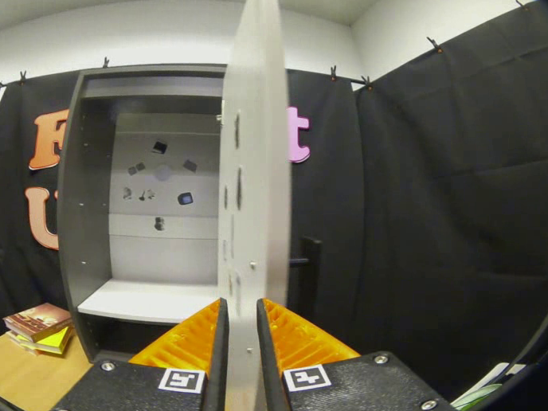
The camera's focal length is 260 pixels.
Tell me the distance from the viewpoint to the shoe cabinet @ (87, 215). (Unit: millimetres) 524 millimetres
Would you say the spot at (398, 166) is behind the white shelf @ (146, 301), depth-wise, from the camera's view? Yes
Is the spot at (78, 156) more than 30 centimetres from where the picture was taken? Yes
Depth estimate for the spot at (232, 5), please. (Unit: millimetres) 1196 millimetres
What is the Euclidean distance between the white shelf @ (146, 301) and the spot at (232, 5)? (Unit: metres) 1.876 metres
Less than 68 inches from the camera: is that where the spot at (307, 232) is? Yes
